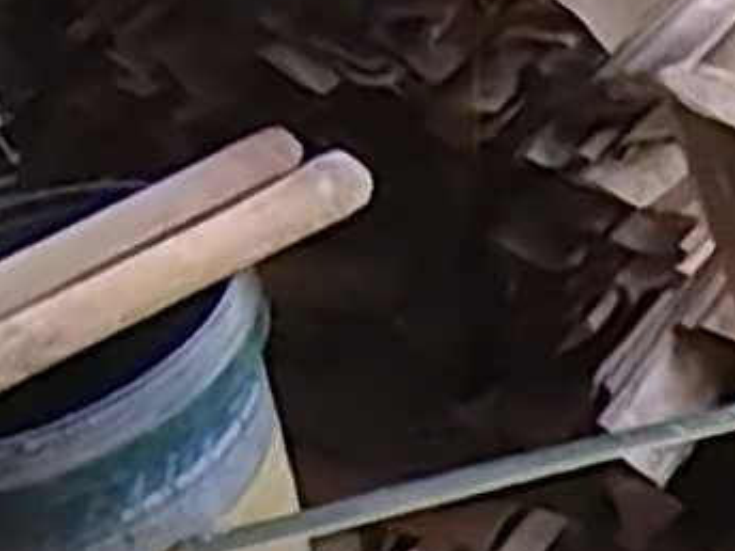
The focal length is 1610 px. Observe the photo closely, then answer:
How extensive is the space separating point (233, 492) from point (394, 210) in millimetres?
392

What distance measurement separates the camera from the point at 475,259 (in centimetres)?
134.2

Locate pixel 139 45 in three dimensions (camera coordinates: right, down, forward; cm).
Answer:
(-19.0, -19.1, 133.1)

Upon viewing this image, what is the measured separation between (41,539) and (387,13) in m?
0.538

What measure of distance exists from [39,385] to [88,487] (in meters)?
0.067

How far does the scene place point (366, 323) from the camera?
4.478 feet

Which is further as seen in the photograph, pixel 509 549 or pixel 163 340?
pixel 509 549

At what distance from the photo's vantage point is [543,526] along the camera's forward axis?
1212 mm

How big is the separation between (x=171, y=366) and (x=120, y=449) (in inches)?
2.30

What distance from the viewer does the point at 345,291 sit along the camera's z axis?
136.1 cm

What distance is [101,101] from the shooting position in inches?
54.78

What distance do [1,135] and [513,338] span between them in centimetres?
67.0

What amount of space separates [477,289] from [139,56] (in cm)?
34.2

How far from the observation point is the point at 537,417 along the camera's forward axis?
139.7 cm

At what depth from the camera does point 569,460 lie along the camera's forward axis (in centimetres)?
110.9

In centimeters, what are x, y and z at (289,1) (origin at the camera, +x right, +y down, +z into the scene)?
(-6.6, -23.3, 136.0)

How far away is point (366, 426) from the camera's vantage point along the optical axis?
135.6cm

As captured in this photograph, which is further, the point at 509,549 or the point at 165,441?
the point at 509,549

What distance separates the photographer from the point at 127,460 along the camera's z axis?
3.119 feet

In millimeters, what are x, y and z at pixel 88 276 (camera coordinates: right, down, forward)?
(-178, 1, 1025)
